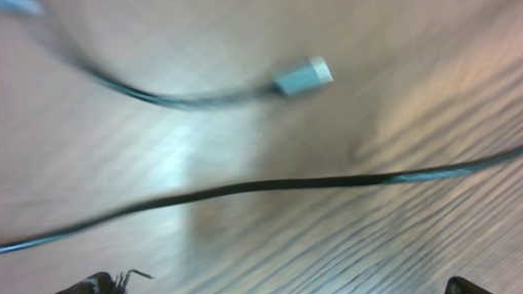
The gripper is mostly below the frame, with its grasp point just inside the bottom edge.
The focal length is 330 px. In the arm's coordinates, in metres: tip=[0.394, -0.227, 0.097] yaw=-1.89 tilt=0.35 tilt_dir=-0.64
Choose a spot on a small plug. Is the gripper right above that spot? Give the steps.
Small plug: at (306, 77)
Where the gripper would land: (266, 212)
Error right in the image: about 0.023 m
Error up in the image: about 0.079 m
Image right, in the arm's axes = (cos(yaw), sin(yaw)) = (cos(-1.89), sin(-1.89)) = (-0.314, -0.949)
Image up, in the arm's axes = (-sin(yaw), cos(yaw)) = (0.949, -0.314)
Move = error right * image right + error up * image up = 0.023 * (-0.314, -0.949) + 0.079 * (0.949, -0.314) = (0.068, -0.047) m
Goal = tip + move = (0.394, -0.227) + (0.068, -0.047) = (0.462, -0.274) m
Distance to move = sqrt(0.068^2 + (-0.047)^2) = 0.083 m
Lined up (within 0.02 m)? 0.083 >= 0.02, so no
